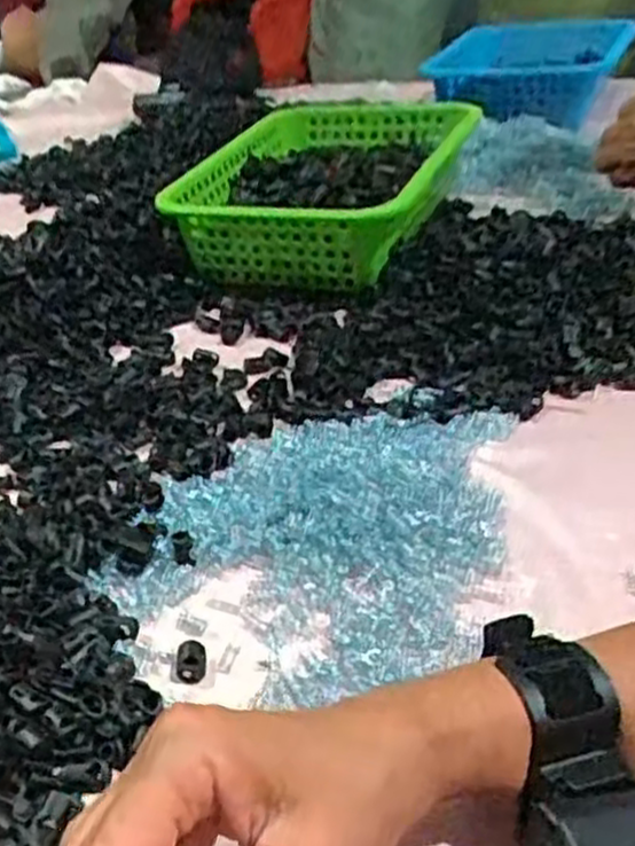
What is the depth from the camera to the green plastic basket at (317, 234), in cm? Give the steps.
Edge pixels: (156, 195), (444, 195)
Real size across the view ≈ 27.2 cm
Apparent size = 444 - 156 = 288 px
Focal length ≈ 860 px
Depth = focal length * real size / apparent size = 860 * 27.2 / 288 = 81.2 cm
